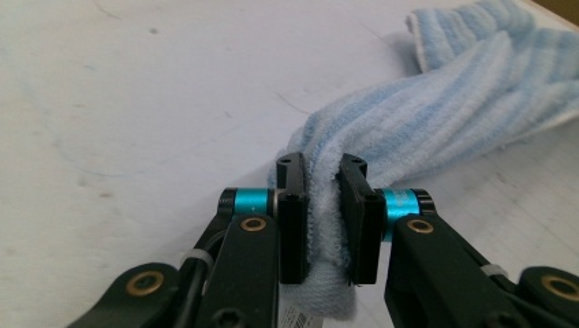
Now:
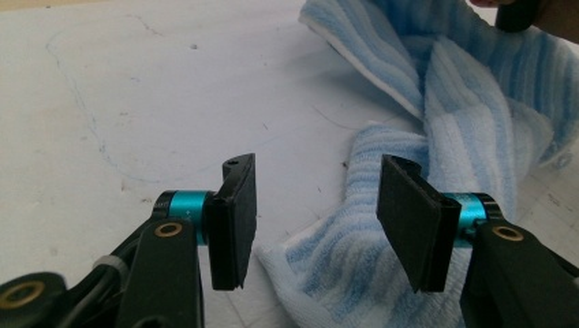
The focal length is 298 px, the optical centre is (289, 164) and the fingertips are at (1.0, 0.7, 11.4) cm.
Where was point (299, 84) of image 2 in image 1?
[263, 69]
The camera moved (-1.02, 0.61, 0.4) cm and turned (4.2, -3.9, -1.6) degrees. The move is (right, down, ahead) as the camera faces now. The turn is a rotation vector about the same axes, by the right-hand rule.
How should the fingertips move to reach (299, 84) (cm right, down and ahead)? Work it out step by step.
Same point in image 1: (263, 69)
Lens distortion: small
With the camera's turn undone = (263, 69) rotated by (-4.2, 3.9, 1.6) degrees = (286, 92)
Disparity in x = 286 − 299 = -13 px
Pixels from centre = 286 − 289 = -3 px
Depth = (focal length × move right − pixels from centre × move ahead) ÷ disparity = (298 × (-1.02) − (-3) × 0.4) ÷ (-13) = (-303.96 − (-1.2)) ÷ (-13) = -302.76 ÷ (-13) = 23.3 cm
Right of the camera = (x − centre x) × depth ÷ focal length = (299 − 289) × 23.3 ÷ 298 = 0.8 cm
Down from the camera = (y − centre y) × depth ÷ focal length = (84 − 164) × 23.3 ÷ 298 = -6.3 cm
Offset = (right, down, depth) − fingertips = (0.8, -6.3, 23.3) − (1.0, 0.7, 11.4) = (-0.2, -7.0, 11.9) cm
Would the fingertips close on that exact spot? no
